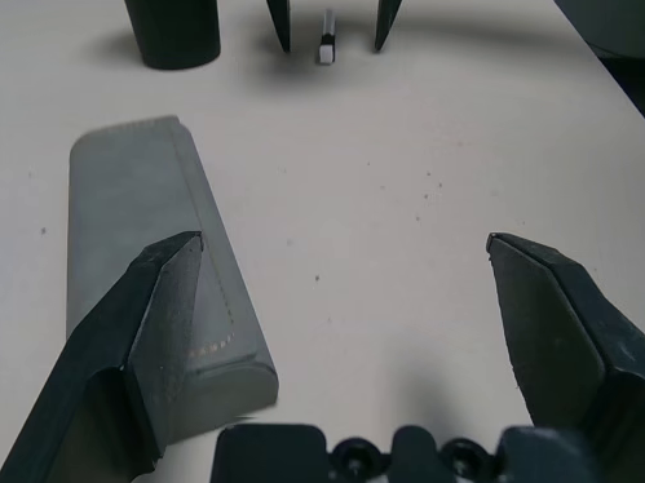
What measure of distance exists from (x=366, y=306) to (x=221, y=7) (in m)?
0.405

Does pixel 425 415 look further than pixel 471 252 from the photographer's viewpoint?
No

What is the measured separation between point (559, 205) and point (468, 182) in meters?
0.041

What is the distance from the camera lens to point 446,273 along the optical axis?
0.653 feet

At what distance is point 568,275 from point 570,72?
0.294m

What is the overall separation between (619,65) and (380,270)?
2.247m

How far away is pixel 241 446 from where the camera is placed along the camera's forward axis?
6.2 cm

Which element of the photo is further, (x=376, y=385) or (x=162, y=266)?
(x=376, y=385)

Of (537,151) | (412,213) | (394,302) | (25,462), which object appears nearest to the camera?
(25,462)

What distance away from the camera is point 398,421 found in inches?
6.02

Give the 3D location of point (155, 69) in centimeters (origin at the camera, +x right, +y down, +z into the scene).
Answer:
(-12.4, -12.9, 36.7)

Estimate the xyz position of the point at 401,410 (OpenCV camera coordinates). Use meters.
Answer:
(0.024, 0.051, 0.156)

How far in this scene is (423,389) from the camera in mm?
161

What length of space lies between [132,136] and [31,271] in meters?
0.075

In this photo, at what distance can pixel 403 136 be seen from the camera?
28.1cm

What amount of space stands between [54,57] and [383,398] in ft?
1.268

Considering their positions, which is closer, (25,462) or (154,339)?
(25,462)

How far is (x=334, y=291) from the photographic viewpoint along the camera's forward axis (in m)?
0.194

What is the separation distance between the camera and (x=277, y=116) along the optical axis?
30.4cm

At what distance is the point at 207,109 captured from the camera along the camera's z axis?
0.314 m

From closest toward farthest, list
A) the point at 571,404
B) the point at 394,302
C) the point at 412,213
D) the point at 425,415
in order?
the point at 571,404 < the point at 425,415 < the point at 394,302 < the point at 412,213

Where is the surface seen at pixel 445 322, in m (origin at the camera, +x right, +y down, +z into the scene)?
(0.043, 0.028, 0.181)

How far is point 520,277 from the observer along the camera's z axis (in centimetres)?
10.7
